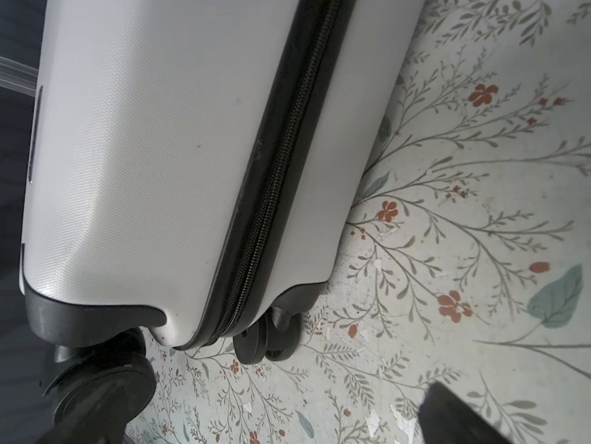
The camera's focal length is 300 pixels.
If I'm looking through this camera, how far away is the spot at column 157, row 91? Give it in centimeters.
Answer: roughly 12.2 cm
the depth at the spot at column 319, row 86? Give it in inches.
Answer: roughly 6.6 in
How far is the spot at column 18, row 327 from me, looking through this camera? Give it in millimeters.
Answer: roughly 594 mm
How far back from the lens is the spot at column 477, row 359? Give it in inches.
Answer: roughly 7.4 in
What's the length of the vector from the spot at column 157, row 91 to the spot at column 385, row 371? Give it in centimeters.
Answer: roughly 22.2 cm
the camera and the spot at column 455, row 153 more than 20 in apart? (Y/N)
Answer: N
